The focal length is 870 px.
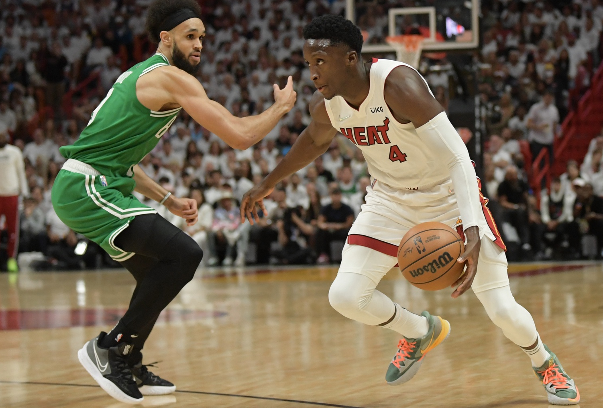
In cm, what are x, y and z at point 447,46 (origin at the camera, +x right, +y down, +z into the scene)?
(205, -221, 1224)

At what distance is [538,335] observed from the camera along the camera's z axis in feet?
14.2

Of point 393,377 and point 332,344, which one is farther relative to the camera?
point 332,344

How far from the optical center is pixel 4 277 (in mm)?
13283

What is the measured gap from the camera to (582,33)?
1782 centimetres

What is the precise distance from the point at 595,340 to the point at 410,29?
23.6 feet

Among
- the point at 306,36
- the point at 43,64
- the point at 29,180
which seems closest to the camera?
the point at 306,36

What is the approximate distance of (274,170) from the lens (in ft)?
15.5

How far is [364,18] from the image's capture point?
12450 millimetres

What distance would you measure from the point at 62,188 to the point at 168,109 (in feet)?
2.25

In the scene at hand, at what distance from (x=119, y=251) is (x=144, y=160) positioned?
12.5 meters

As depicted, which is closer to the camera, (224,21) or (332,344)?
(332,344)

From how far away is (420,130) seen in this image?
4.08 metres

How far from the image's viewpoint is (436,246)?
3986mm

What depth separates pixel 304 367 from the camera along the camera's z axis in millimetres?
5352

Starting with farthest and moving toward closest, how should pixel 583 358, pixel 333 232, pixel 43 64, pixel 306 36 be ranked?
pixel 43 64 > pixel 333 232 > pixel 583 358 > pixel 306 36

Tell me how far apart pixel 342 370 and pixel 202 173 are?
11213mm

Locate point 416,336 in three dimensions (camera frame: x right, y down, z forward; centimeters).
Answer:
(63, 72, 474)

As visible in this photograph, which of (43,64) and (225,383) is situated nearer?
(225,383)

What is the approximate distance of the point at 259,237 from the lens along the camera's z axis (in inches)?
579

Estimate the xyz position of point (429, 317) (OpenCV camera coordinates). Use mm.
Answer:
(717, 632, 4876)

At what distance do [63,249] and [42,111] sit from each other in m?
4.93

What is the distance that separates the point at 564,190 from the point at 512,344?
873 centimetres
